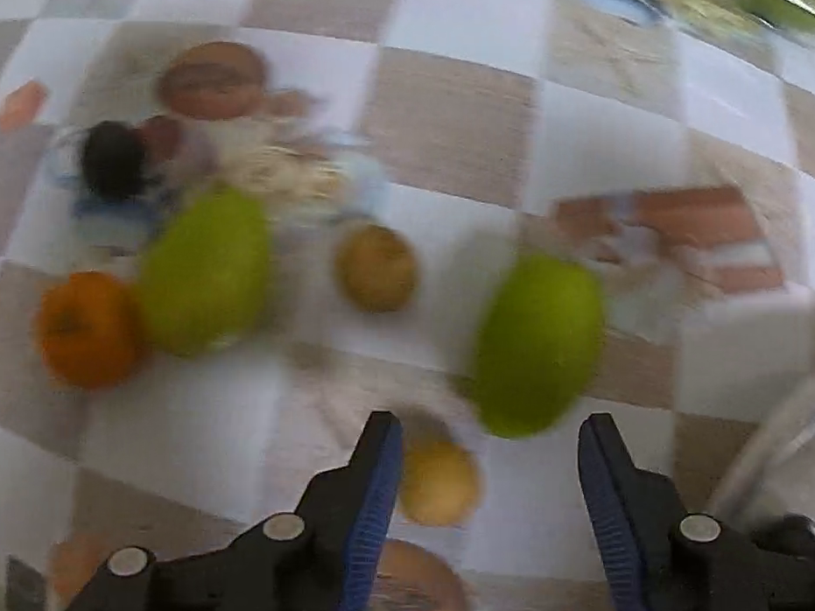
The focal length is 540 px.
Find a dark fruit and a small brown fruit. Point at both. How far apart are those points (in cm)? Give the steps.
Dark fruit: at (113, 161), depth ≈ 14.8 cm
Small brown fruit: at (375, 266), depth ≈ 15.2 cm
Difference in the image plane ≈ 10.2 cm
Depth difference = 15.2 − 14.8 = 0.4 cm
Distance = √(difference in the image plane² + depth difference²) = √(10.2² + 0.4²) = 10.2 cm
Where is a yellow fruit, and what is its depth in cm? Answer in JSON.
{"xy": [439, 481], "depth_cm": 13.8}
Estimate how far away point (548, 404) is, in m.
0.142
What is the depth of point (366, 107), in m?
0.191
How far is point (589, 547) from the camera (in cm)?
15.6
